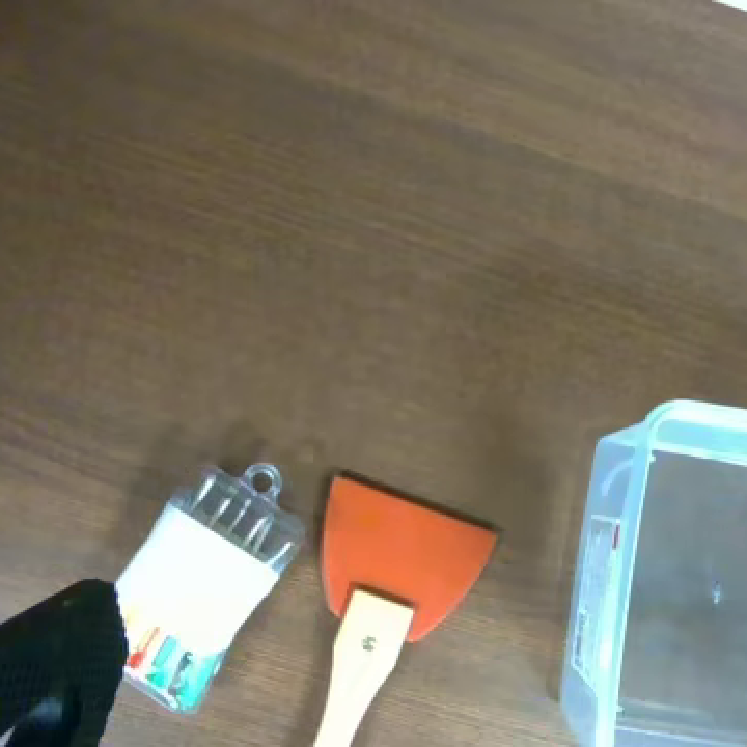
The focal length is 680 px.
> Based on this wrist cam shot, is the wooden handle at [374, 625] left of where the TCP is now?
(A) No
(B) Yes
B
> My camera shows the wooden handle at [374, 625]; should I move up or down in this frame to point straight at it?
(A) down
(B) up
A
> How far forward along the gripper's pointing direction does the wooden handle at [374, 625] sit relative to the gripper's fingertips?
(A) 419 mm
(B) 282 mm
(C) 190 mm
C
